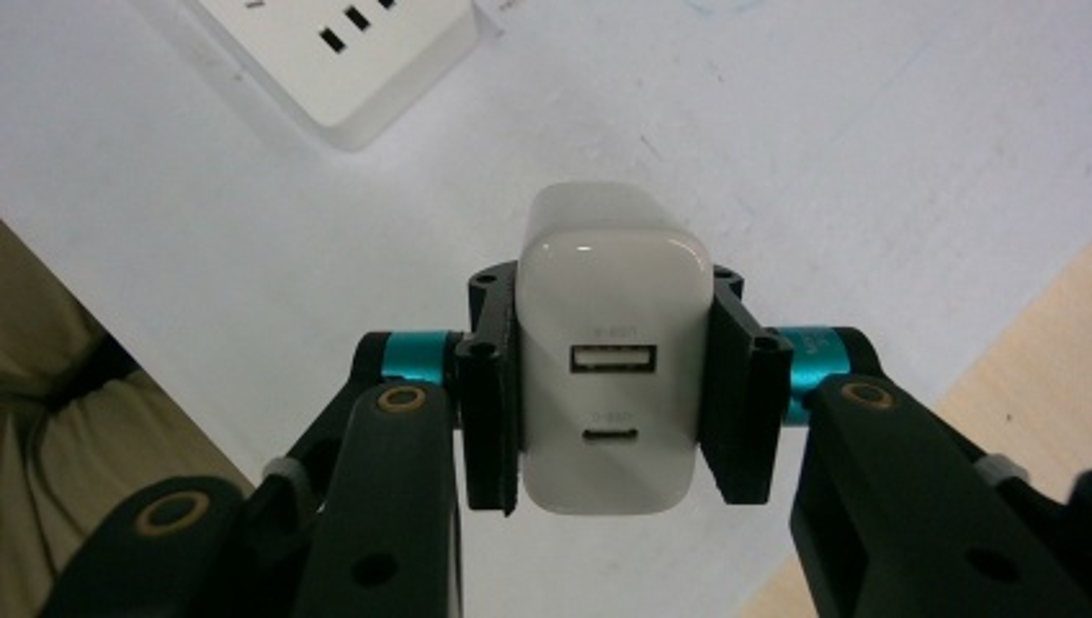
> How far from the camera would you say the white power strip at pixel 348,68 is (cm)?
Around 23.2 cm.
